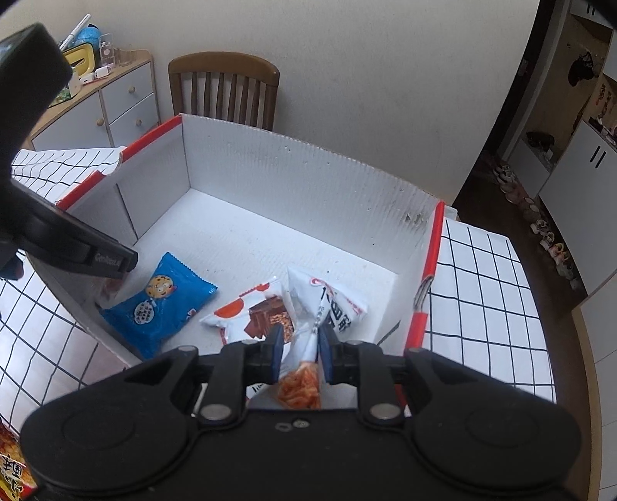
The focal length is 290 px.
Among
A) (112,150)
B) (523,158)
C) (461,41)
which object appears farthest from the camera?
(523,158)

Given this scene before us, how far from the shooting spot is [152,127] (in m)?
0.928

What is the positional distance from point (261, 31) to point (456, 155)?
32.93 inches

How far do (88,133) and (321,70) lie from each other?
755 mm

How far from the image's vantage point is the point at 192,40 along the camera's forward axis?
713mm

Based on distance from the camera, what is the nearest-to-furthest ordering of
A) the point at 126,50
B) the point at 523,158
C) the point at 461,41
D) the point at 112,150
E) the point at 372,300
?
1. the point at 372,300
2. the point at 112,150
3. the point at 461,41
4. the point at 126,50
5. the point at 523,158

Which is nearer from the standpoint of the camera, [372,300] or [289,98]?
[372,300]

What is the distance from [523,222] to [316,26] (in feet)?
6.626

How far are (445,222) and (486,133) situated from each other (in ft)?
2.633

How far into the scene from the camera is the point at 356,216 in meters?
0.267

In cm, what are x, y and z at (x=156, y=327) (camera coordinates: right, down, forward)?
(-12.0, 5.3, 20.9)

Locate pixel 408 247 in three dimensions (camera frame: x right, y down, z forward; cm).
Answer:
(10.2, -1.5, 26.4)

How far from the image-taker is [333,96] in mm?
860

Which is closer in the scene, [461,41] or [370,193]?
[370,193]

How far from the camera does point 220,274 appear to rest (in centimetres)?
27.2

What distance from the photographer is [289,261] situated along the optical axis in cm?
29.2

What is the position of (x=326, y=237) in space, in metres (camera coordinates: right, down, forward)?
(0.025, -0.026, 0.304)

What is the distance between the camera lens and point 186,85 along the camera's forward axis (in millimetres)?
848

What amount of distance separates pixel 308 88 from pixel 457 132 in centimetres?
56.4

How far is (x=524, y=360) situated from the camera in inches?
9.75

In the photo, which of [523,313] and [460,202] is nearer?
[523,313]

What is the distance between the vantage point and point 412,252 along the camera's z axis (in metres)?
0.266

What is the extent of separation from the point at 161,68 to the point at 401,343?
1.164m
